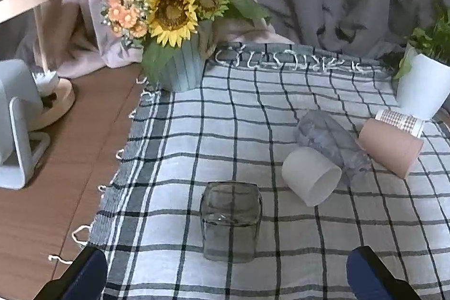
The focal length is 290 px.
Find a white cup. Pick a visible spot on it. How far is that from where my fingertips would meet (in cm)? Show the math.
Where the fingertips would meet: at (225, 242), depth: about 13.1 cm
White cup: at (310, 174), depth: about 36.8 cm
Forward = object depth - fingertip depth = 36.8 - 13.1 = 23.7 cm
Right of the fingertips: about 10.9 cm
Down from the fingertips: about -2.3 cm
Total distance = sqrt(forward^2 + right^2 + down^2) = sqrt(23.7^2 + 10.9^2 + (-2.3)^2) = 26.2 cm
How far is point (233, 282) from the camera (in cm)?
32.4
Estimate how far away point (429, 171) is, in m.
0.451
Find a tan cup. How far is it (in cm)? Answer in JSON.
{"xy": [395, 148], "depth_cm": 41.9}
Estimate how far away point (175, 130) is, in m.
0.510
